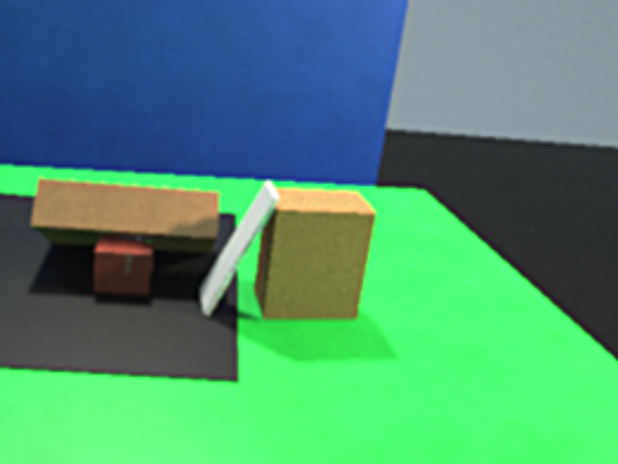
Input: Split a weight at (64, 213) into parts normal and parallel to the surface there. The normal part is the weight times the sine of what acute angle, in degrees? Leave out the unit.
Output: 34
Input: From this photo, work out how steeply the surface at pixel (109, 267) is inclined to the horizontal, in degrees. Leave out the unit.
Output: 90
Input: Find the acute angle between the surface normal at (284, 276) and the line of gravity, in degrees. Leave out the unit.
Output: 90
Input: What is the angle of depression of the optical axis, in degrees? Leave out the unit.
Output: 22
